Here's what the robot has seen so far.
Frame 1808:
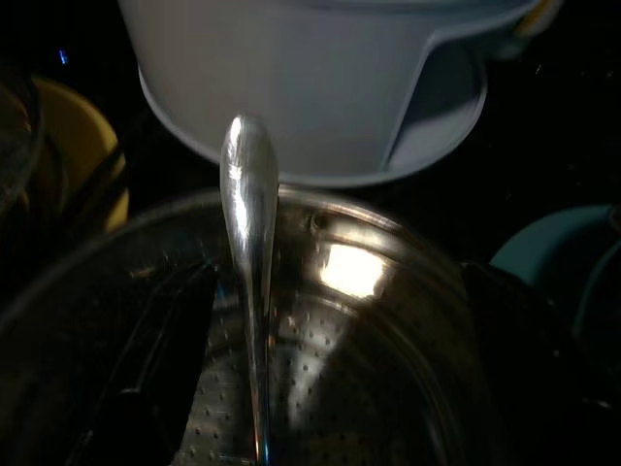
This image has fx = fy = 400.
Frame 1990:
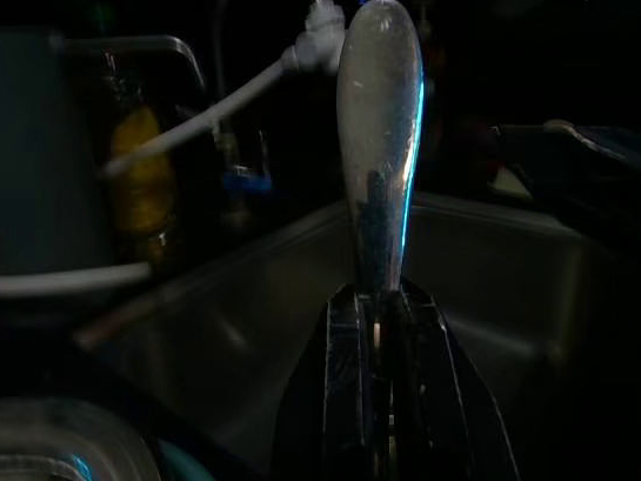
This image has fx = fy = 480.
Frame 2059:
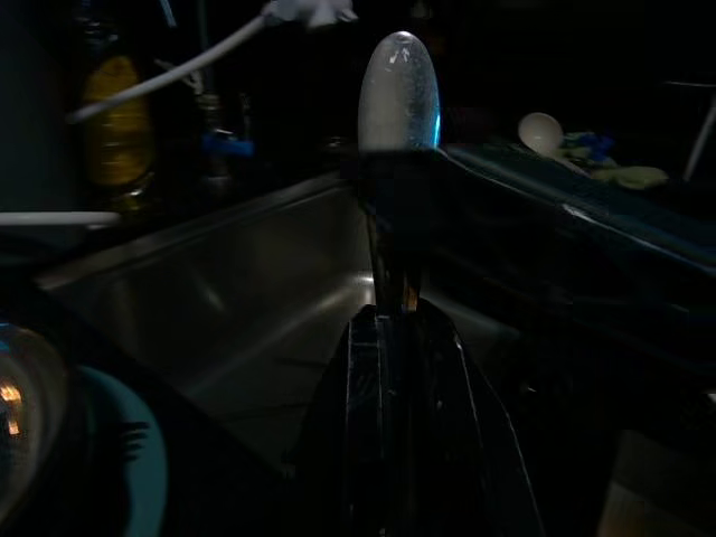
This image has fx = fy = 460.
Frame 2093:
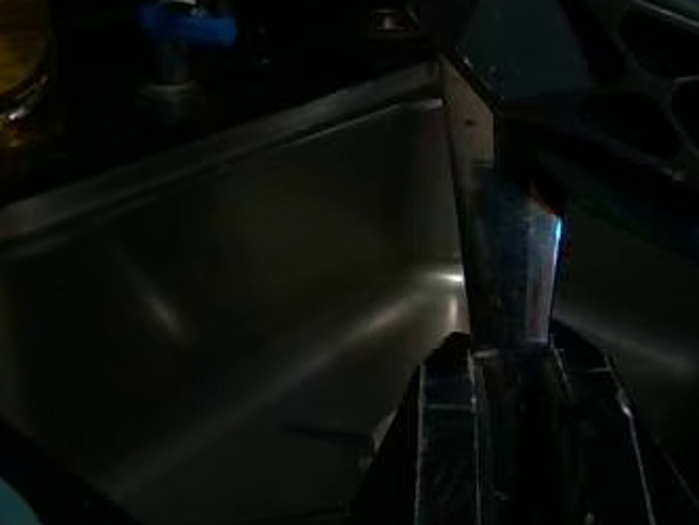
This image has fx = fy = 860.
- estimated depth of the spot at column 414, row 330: 69.9 centimeters
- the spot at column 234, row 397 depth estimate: 62.6 centimeters
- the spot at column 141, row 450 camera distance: 57.0 centimeters
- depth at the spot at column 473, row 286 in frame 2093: 10.1 centimeters
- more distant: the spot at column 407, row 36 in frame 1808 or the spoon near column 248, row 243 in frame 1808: the spot at column 407, row 36 in frame 1808
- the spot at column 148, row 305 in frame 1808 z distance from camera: 8.1 centimeters
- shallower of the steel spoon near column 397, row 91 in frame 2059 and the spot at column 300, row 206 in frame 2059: the steel spoon near column 397, row 91 in frame 2059
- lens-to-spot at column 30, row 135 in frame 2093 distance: 53.1 centimeters
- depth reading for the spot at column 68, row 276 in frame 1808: 15.3 centimeters
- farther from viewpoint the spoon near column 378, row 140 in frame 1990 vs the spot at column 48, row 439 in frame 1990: the spot at column 48, row 439 in frame 1990
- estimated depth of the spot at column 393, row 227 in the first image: 17.8 centimeters
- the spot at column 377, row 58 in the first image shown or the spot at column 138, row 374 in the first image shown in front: the spot at column 138, row 374 in the first image shown
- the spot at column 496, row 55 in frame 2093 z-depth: 9.5 centimeters
